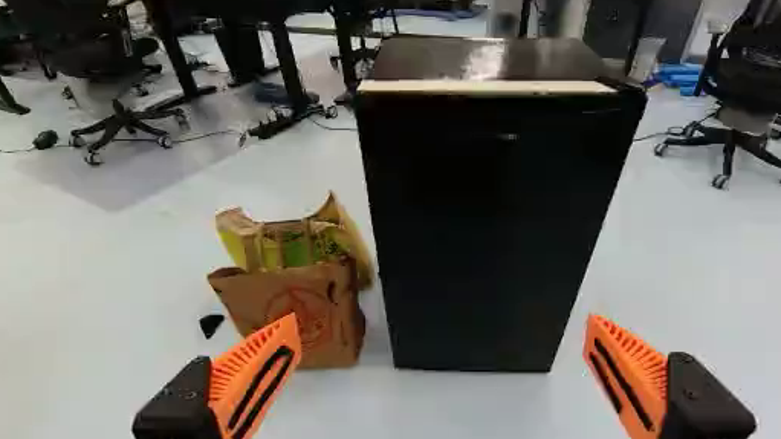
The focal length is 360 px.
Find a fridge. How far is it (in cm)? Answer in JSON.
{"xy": [500, 222], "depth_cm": 70.3}
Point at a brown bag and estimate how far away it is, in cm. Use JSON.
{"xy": [337, 340], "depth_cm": 102.7}
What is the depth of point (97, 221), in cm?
160.9
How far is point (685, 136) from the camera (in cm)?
212.7
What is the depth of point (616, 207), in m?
1.650
